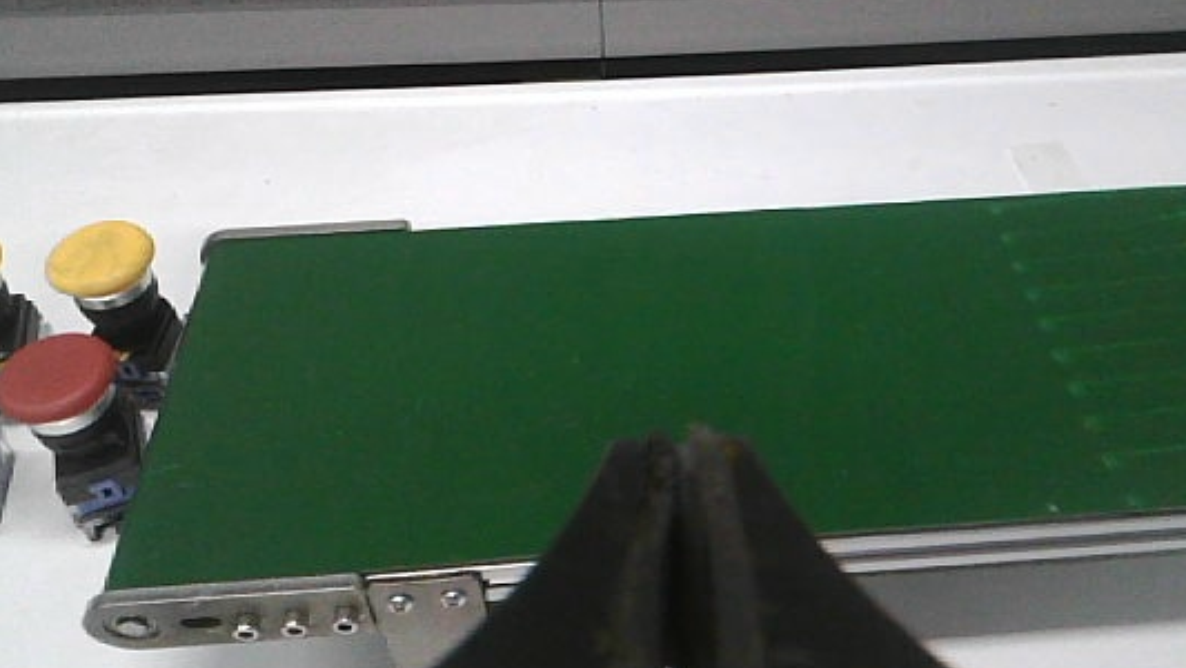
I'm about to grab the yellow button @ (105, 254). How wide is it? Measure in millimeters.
38 mm.
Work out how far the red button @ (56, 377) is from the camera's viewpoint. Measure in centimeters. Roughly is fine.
37 cm.
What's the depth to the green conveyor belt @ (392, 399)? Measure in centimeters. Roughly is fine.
37 cm.
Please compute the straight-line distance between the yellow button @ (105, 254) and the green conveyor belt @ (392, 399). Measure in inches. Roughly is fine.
5 in.
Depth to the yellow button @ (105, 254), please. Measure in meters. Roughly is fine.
0.41 m.
